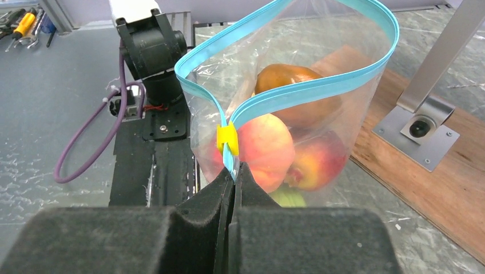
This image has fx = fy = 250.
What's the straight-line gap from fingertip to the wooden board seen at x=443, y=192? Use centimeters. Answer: Around 34.0 cm to the wooden board seen at x=443, y=192.
